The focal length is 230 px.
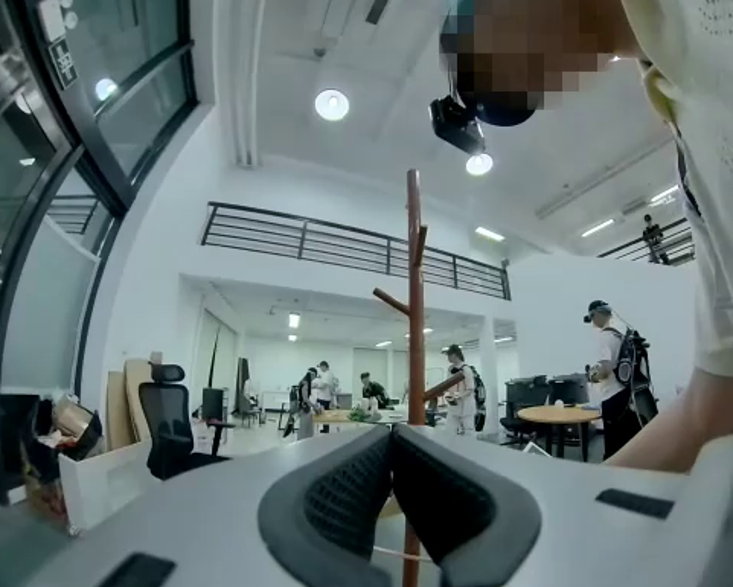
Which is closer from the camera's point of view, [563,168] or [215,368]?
[563,168]

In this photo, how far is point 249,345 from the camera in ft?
23.877

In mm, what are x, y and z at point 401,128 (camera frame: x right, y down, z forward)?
(595, -3126, 3880)

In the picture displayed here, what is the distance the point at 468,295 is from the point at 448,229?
1.834 metres

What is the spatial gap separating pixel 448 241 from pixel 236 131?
4945 millimetres

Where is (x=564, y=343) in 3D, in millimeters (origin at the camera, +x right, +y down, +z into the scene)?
(3722, 887, 3371)

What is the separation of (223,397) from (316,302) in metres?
2.665

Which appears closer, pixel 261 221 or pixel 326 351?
pixel 261 221

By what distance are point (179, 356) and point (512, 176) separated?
7.463m

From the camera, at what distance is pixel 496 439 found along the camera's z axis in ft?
10.750

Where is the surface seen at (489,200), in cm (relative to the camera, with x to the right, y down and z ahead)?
(298.6, -236.6, 506.9)

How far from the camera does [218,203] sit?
12.199 ft

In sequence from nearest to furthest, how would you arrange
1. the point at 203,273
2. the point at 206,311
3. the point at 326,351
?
1. the point at 203,273
2. the point at 206,311
3. the point at 326,351

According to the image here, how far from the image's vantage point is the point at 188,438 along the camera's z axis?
1.451 m

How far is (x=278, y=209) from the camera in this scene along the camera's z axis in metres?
4.158

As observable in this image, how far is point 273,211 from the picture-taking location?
407.9 cm

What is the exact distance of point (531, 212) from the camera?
517.1cm

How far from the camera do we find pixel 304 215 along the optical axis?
14.039ft

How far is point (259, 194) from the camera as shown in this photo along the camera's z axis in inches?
163.70

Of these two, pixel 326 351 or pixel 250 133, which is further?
pixel 326 351

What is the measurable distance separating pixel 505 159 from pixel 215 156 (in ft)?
18.151

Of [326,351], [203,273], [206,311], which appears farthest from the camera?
[326,351]

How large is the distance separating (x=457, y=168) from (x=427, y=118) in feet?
4.294
